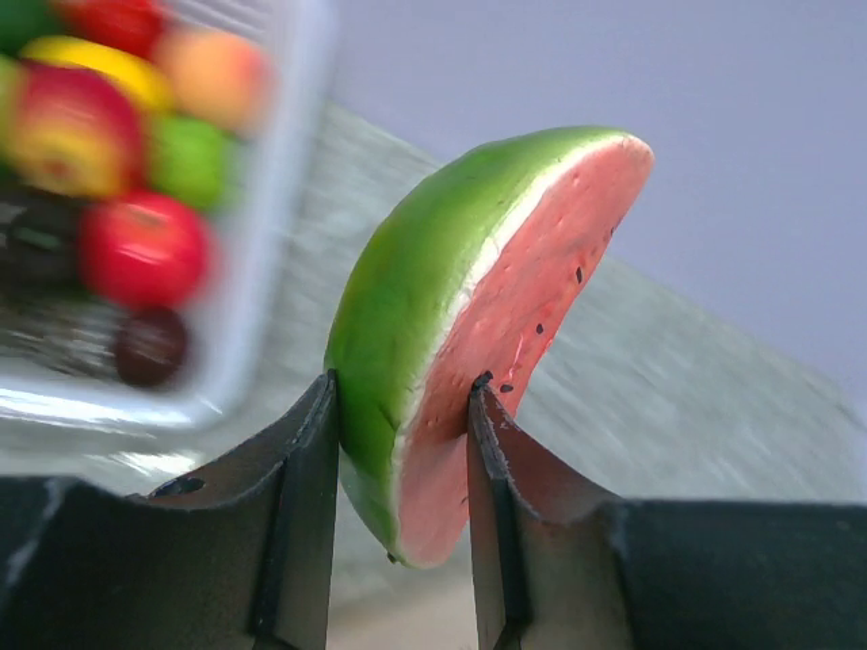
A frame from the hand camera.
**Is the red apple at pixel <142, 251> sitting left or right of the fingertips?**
Left!

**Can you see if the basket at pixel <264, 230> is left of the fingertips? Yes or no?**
Yes.

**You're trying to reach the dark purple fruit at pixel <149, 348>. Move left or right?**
Left, as far as I can tell.

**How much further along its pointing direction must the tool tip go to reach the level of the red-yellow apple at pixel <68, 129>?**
18.4 centimeters or so.

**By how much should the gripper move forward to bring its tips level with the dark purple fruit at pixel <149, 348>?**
That'd be 11.0 centimeters.

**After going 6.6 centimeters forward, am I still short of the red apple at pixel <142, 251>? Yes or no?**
Yes.

